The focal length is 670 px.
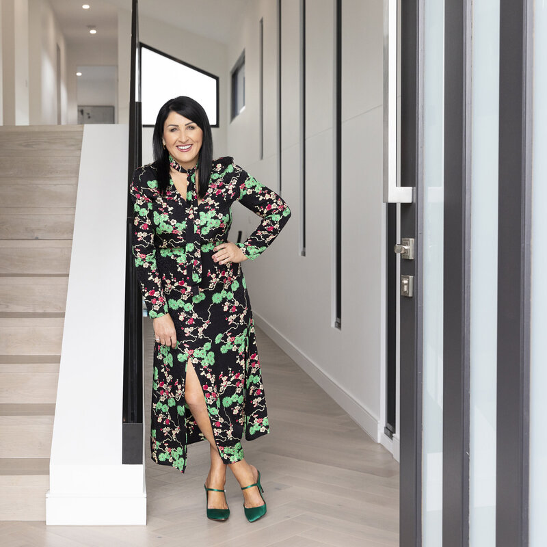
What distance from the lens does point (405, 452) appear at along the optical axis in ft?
5.96

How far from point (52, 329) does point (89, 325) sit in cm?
55

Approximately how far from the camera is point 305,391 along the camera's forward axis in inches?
181

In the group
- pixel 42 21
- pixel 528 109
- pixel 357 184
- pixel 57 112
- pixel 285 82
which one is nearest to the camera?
pixel 528 109

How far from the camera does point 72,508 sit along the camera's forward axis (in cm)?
249

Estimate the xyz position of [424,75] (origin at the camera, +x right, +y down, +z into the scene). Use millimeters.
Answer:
(382, -499, 1681)

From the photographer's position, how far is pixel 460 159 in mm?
1515

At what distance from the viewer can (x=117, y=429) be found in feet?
8.43

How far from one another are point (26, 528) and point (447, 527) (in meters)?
1.60

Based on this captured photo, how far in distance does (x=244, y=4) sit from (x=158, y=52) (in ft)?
8.08

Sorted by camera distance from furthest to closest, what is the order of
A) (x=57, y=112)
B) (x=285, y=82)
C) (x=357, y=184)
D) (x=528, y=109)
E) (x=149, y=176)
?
(x=57, y=112) > (x=285, y=82) > (x=357, y=184) > (x=149, y=176) > (x=528, y=109)

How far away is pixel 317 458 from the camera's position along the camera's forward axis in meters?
3.26

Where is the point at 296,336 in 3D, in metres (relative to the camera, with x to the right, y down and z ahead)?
(0.19, 0.53, 5.62)

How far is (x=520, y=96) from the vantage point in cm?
128

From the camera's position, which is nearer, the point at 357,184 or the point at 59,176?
the point at 357,184

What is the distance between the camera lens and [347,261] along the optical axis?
4086 millimetres

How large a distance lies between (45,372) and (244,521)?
1.15 m

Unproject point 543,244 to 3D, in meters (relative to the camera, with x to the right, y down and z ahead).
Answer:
(0.51, -0.05, 1.25)

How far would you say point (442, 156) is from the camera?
5.31 feet

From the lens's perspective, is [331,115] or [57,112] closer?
[331,115]

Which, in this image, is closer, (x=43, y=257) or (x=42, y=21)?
(x=43, y=257)

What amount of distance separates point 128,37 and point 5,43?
3.02 m

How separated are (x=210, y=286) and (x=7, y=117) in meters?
6.71
